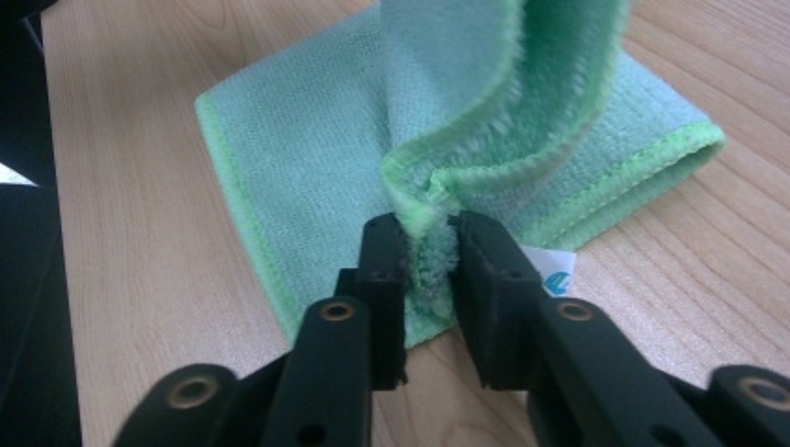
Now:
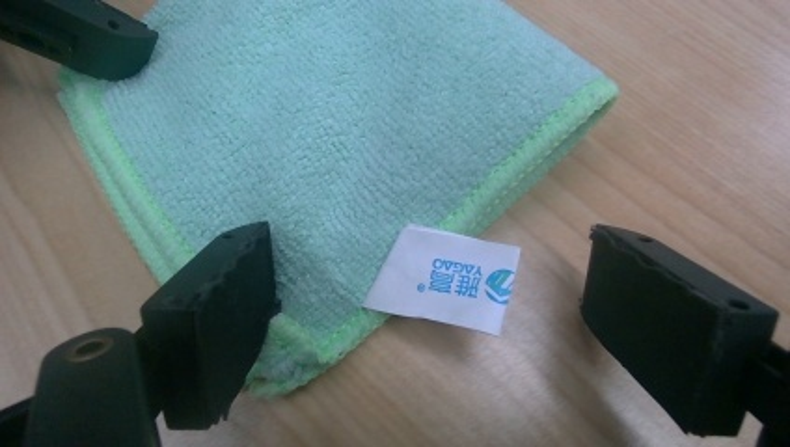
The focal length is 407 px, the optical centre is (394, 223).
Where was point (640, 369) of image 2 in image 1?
on the gripper
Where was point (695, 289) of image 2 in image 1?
on the gripper
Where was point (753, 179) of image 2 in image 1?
out of view
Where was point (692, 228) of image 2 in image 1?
out of view
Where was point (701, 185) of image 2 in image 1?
out of view
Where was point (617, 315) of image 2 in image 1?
on the gripper
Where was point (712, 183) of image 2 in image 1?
out of view
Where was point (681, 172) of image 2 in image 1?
out of view
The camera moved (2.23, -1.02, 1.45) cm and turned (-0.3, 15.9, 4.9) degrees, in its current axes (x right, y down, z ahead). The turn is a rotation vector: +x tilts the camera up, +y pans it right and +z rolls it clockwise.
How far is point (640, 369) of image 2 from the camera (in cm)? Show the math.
In image 1: it moves with the camera, so can't triangulate
Depth by eye ≈ 7.3 cm
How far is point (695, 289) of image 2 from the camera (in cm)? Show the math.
In image 1: it moves with the camera, so can't triangulate
Depth by eye ≈ 6.2 cm
